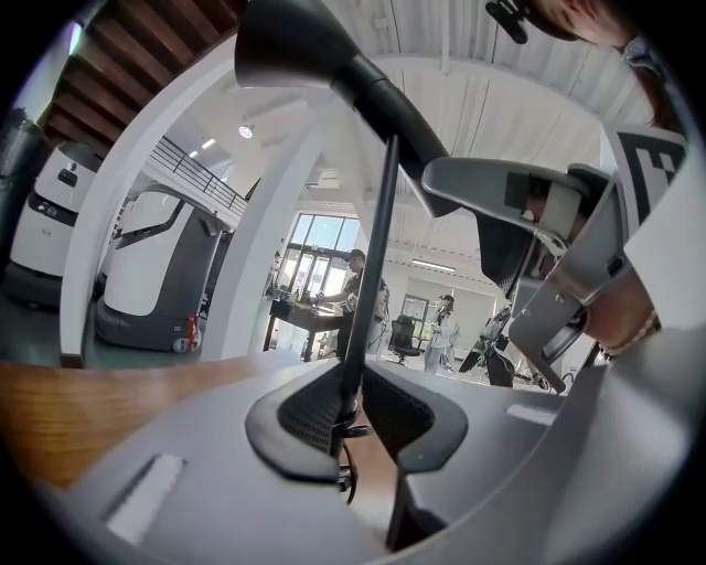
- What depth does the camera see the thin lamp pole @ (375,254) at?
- 10.3 centimetres
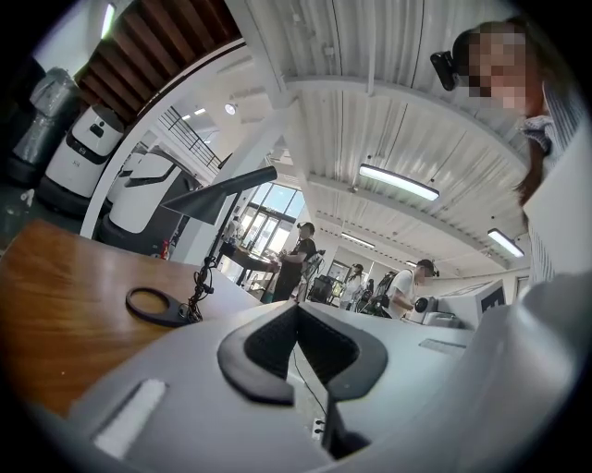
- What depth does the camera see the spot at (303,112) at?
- 163.4 centimetres
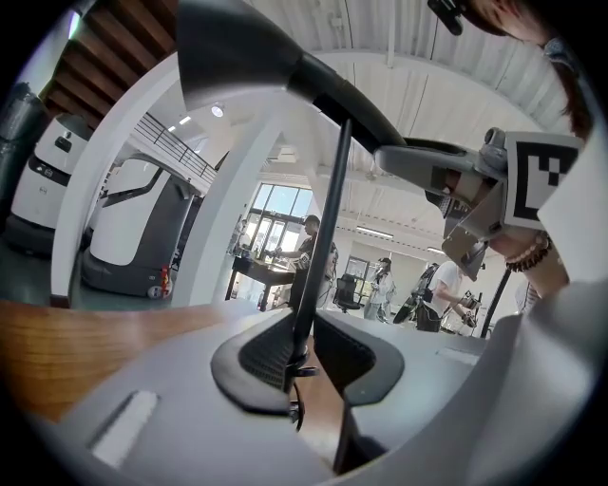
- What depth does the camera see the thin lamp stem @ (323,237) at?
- 10.9 centimetres
